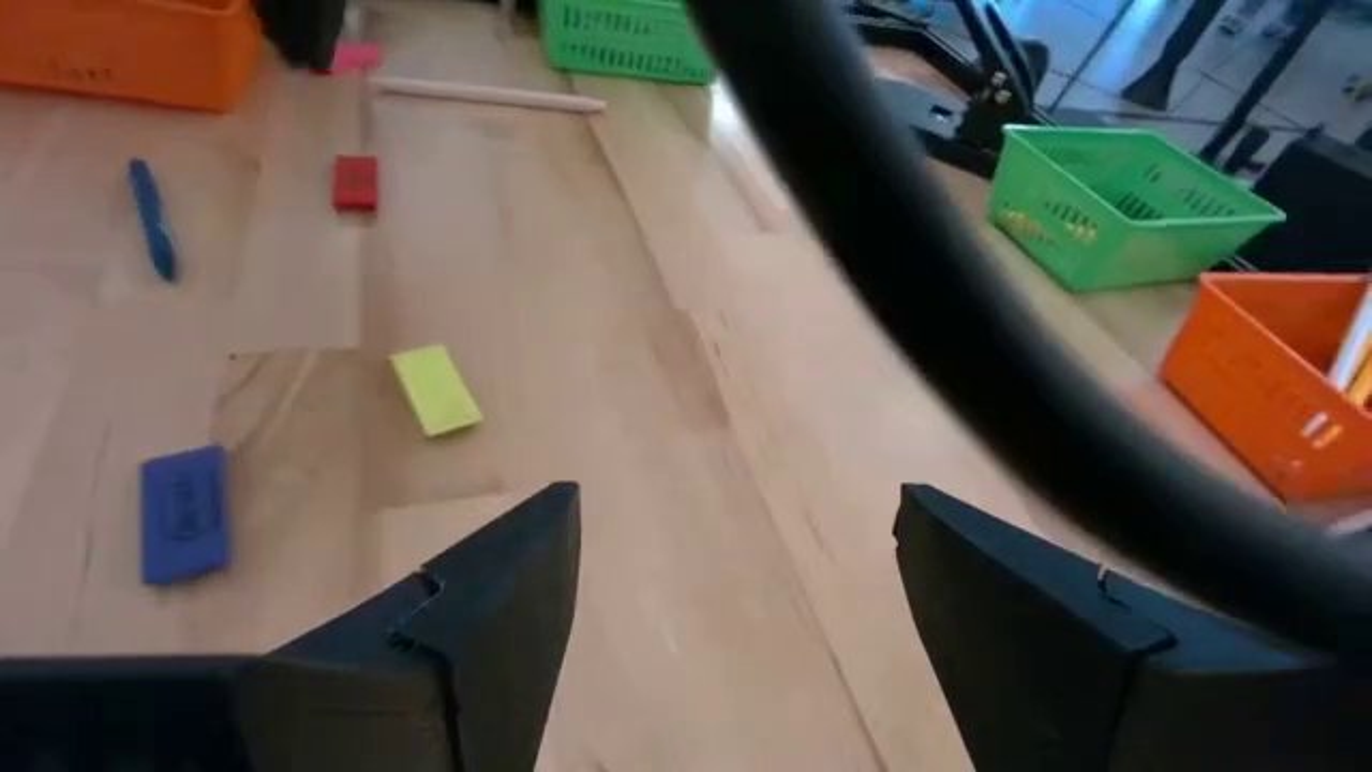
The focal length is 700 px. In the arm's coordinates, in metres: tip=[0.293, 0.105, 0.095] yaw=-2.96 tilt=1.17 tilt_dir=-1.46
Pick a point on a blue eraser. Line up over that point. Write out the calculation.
Blue eraser: pixel (183, 474)
Where the gripper would land: (644, 758)
Gap right in the picture ≈ -0.149 m
Gap up in the picture ≈ 0.069 m
Picture right, in the arm's axes = (cos(yaw), sin(yaw)) = (cos(-2.96), sin(-2.96)) = (-0.984, -0.181)
Picture up, in the arm's axes = (-sin(yaw), cos(yaw)) = (0.181, -0.984)
Move = gap right × picture right + gap up × picture up = -0.149 × (-0.984, -0.181) + 0.069 × (0.181, -0.984) = (0.159, -0.041) m
New position = tip + move = (0.293, 0.105) + (0.159, -0.041) = (0.452, 0.064) m
Distance to move = √(0.159² + (-0.041)²) = 0.164 m
Lined up to begin with (within 0.02 m)? 0.164 ≥ 0.02, so no
